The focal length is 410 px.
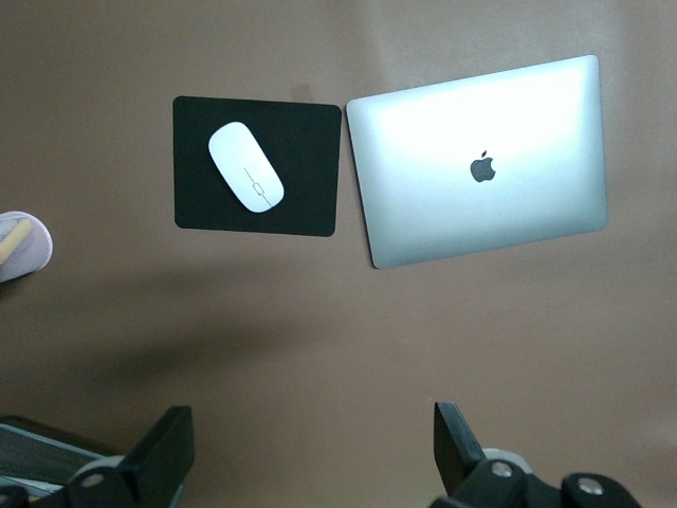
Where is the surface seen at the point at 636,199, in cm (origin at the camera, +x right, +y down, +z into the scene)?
(37.4, -7.5, 51.6)

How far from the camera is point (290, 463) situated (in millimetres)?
596

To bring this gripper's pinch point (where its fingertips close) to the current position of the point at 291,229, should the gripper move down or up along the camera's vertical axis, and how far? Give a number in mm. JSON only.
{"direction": "up", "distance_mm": 100}

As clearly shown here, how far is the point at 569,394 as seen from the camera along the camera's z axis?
0.57 metres

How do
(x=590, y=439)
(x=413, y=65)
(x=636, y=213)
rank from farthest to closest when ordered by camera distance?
1. (x=590, y=439)
2. (x=636, y=213)
3. (x=413, y=65)

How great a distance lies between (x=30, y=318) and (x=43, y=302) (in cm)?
3.2

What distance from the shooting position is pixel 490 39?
0.48 metres

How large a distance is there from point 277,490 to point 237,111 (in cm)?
53.6

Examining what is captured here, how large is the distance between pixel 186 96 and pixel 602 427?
0.72 metres

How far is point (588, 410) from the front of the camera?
57.7cm

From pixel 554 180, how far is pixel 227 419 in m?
0.54

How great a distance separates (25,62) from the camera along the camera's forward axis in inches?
19.18

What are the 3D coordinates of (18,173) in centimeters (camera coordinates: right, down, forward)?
(-40.9, -10.8, 51.4)

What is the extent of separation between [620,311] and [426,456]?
335mm

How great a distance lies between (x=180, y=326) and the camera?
1.819 feet

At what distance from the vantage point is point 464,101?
0.49 m

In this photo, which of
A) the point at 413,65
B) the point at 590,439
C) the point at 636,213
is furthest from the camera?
the point at 590,439

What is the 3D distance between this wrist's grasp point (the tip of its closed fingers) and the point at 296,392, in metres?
0.43

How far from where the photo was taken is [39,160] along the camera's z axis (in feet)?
1.68

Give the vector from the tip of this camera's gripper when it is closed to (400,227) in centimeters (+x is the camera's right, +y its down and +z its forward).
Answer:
(8.4, -10.2, 35.6)

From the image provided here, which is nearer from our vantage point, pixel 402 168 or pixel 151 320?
pixel 402 168

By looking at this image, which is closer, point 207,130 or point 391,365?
point 207,130

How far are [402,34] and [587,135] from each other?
25.6cm

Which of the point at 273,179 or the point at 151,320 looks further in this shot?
the point at 151,320

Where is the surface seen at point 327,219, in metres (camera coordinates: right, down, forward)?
(-0.018, -0.050, 0.523)

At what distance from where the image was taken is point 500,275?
0.54 meters

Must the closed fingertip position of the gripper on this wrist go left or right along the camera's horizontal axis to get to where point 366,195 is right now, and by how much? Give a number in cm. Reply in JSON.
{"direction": "right", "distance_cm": 4.1}
